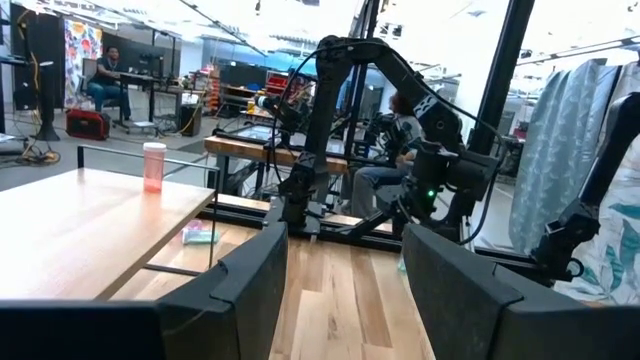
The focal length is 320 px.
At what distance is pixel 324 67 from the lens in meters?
0.645

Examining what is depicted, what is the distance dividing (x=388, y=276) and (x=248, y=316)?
23.71 inches

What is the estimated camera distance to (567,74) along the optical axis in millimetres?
2489

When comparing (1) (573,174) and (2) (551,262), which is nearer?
(2) (551,262)

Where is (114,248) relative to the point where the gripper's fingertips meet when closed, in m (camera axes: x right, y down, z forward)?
(-0.200, 0.041, 0.184)

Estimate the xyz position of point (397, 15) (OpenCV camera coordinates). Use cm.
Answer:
(98.7, -218.7, 421.3)

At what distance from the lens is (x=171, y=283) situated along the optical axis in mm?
491

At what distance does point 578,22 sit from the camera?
3.376 meters

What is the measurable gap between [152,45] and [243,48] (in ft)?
4.371

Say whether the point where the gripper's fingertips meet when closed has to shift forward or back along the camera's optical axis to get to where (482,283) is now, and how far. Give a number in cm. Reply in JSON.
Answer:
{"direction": "back", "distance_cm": 4.4}

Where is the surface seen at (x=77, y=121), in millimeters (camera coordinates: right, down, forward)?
(-3024, -755, 3960)

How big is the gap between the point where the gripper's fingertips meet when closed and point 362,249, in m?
0.636

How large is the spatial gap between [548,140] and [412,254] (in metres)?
2.998

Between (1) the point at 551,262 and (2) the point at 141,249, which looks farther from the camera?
(1) the point at 551,262

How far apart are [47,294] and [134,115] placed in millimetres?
5358

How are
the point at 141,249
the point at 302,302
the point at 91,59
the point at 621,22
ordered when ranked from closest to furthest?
the point at 141,249 < the point at 302,302 < the point at 621,22 < the point at 91,59

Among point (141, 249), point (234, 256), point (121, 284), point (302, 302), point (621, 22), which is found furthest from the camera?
point (621, 22)

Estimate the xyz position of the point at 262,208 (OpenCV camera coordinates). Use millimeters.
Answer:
(-151, 66, 822)

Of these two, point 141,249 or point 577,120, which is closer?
point 141,249

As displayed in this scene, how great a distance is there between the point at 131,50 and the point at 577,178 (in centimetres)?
548.8

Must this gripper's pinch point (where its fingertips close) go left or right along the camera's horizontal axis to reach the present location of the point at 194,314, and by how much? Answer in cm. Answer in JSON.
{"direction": "left", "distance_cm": 2.7}

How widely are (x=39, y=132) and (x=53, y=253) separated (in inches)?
172.65

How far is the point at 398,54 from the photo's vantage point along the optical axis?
608mm

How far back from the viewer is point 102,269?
0.262m

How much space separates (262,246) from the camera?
0.280 feet

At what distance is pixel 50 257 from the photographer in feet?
0.870

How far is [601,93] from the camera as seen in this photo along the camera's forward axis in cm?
218.6
